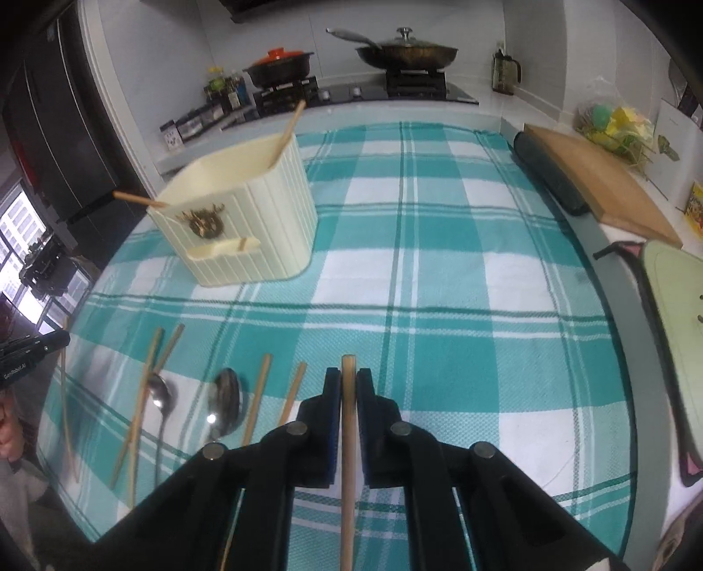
[request] What depth does the camera see the spot at column 322, row 431 at (cm)? Reply in plain English.
[reply] About 7.5 centimetres from the camera.
[request] Tell me the depth offset from the spot at column 392, row 234 to the spot at column 189, row 105. In cm, please. Reply in plain English.
[reply] The spot at column 189, row 105 is 40.0 centimetres farther back.
[request] How far does the spot at column 273, row 267 lie from the point of view of this shot (cm)? Reply in plain English.
[reply] Approximately 27.9 centimetres.
[request] What's the z-distance of the spot at column 489, row 335 from the camera (cm)? Reply in plain English.
[reply] About 21.9 centimetres.
[request] Give the depth of the spot at column 436, row 218 relative to the camera. In cm, please. Reply in plain English.
[reply] Estimated at 32.0 centimetres.
